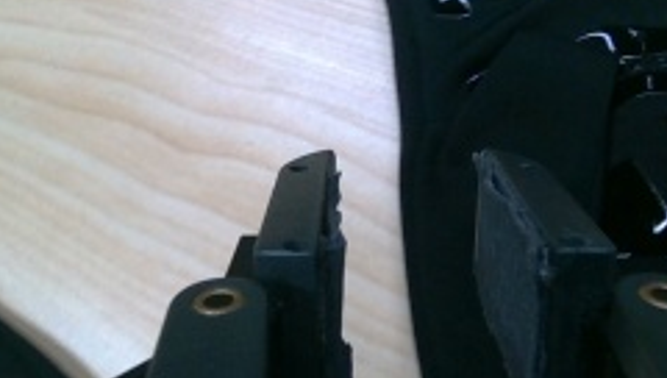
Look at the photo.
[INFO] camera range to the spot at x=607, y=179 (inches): 6.1
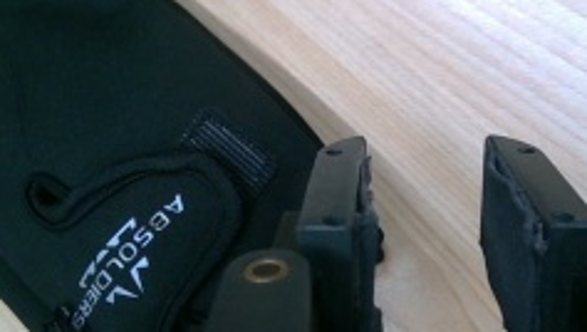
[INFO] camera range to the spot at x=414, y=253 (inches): 6.2
